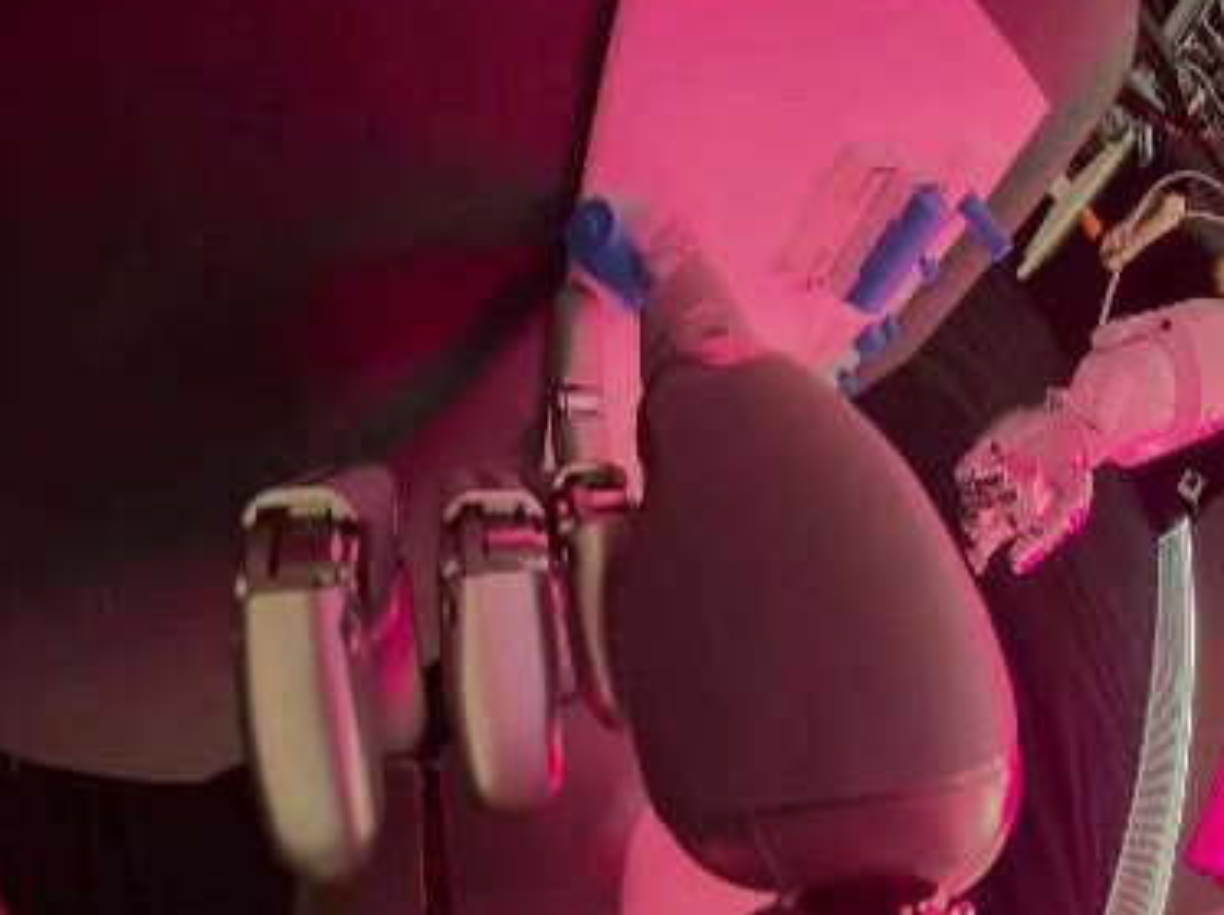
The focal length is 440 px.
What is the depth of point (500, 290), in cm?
11.4
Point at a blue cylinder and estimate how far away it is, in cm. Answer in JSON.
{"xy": [923, 214], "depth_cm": 17.0}
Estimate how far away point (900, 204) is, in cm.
17.2
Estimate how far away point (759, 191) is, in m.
0.146
